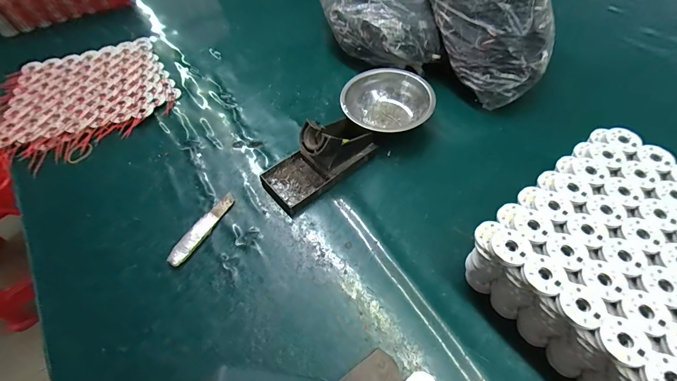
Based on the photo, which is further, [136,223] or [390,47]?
[390,47]

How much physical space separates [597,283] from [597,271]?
0.01m

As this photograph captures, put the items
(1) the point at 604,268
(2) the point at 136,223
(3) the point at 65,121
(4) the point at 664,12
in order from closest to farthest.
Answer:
(1) the point at 604,268 < (2) the point at 136,223 < (3) the point at 65,121 < (4) the point at 664,12

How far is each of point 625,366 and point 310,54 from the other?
586 mm

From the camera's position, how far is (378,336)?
314mm

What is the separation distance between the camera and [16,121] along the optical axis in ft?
1.58

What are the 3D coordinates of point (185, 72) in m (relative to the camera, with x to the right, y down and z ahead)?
(-0.262, -0.203, 0.558)

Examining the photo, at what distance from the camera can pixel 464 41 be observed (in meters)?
0.46

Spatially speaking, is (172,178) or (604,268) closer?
(604,268)

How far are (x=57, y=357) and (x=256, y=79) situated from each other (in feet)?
1.43

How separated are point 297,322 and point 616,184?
0.33 m

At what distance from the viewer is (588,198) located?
0.962 ft

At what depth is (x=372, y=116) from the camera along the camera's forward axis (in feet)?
1.59

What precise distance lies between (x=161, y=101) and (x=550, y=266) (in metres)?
0.55

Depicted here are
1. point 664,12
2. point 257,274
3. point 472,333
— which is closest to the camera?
point 472,333

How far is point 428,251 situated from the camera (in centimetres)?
36.3

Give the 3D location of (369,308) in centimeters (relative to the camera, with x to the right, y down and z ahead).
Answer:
(3.1, 11.9, 32.8)

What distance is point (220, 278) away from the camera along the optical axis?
350 mm

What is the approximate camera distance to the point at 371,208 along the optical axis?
39.9 cm

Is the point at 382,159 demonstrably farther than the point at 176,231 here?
Yes

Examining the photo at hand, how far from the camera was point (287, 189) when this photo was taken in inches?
16.13

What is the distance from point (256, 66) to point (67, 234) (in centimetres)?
37.1

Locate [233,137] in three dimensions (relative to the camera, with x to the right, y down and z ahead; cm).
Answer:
(-15.2, -7.7, 46.9)
